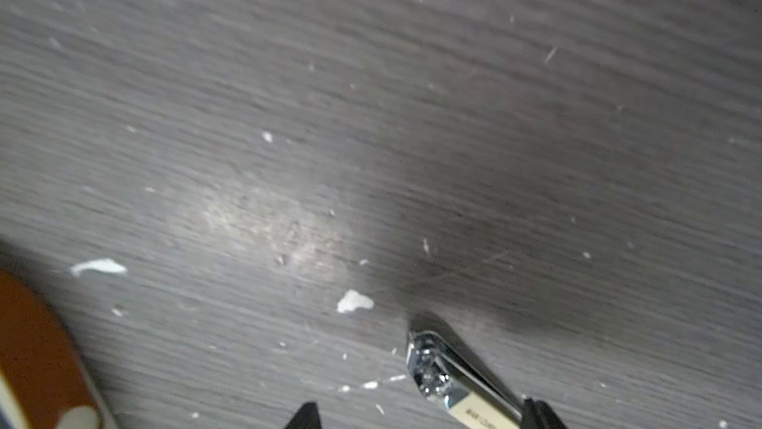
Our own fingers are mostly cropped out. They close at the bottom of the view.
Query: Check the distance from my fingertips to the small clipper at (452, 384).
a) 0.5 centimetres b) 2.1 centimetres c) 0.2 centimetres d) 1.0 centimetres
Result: b
